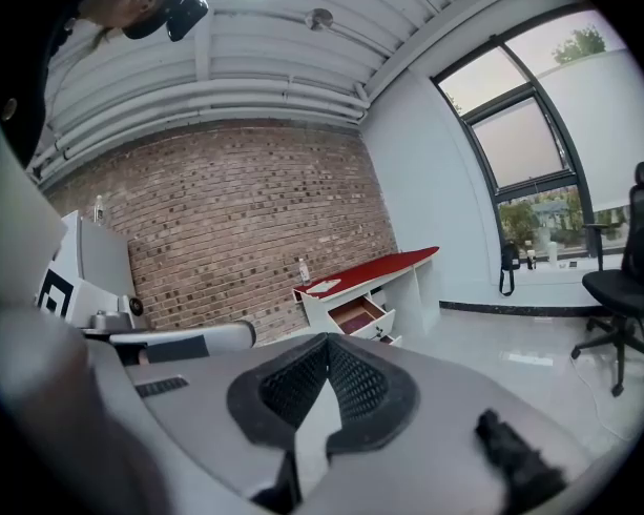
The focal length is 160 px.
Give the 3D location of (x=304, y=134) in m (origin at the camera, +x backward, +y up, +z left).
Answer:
(-1.520, 1.401, 0.214)

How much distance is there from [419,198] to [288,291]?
5.401 feet

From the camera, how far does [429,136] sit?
1146 millimetres

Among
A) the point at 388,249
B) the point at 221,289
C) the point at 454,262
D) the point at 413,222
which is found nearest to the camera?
the point at 221,289

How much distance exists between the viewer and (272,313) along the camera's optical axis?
1262mm

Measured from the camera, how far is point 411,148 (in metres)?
1.367

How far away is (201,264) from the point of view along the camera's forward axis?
41.93 inches

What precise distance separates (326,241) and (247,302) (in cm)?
88.8

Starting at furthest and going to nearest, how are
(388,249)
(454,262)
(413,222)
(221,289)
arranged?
1. (388,249)
2. (413,222)
3. (454,262)
4. (221,289)

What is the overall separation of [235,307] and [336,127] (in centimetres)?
234.8

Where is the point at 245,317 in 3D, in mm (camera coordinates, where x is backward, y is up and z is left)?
(-1167, -486, 620)

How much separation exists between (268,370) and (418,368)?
6.5cm

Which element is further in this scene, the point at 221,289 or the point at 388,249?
the point at 388,249

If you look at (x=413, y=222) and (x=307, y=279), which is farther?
(x=413, y=222)

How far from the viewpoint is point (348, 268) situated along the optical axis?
1.597 metres

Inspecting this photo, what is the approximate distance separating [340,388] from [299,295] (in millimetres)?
1289

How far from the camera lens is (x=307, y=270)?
1.290 meters

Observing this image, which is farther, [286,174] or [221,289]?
[286,174]

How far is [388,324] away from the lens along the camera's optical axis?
2.517 ft

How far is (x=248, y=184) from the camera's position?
1.255 meters

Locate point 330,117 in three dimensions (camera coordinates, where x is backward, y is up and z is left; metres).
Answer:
(-1.533, 1.698, -0.086)

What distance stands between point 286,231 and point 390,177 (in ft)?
4.705

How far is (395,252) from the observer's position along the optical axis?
1.909 m
